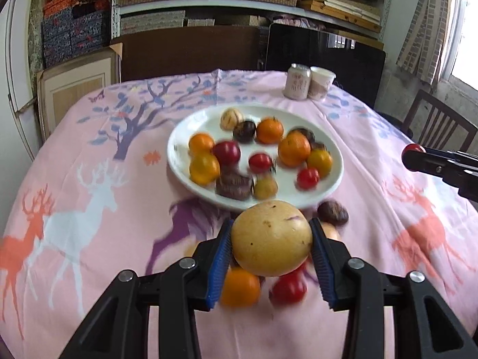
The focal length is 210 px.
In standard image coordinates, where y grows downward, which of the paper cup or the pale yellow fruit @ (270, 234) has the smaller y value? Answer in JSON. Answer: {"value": "the paper cup"}
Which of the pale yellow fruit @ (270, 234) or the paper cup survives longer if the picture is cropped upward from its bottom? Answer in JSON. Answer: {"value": "the paper cup"}
